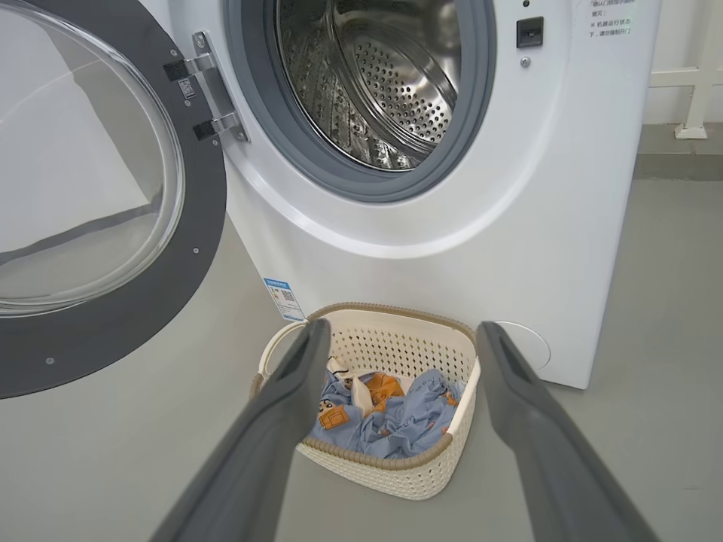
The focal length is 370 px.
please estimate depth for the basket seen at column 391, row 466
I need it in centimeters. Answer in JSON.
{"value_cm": 35.7}
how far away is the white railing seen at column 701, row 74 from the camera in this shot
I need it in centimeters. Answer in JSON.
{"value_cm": 80.3}
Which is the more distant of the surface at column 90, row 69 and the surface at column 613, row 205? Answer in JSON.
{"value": "surface at column 90, row 69"}
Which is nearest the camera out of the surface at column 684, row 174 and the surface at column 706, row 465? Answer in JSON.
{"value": "surface at column 706, row 465"}
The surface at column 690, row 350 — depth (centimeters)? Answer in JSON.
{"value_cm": 50.5}
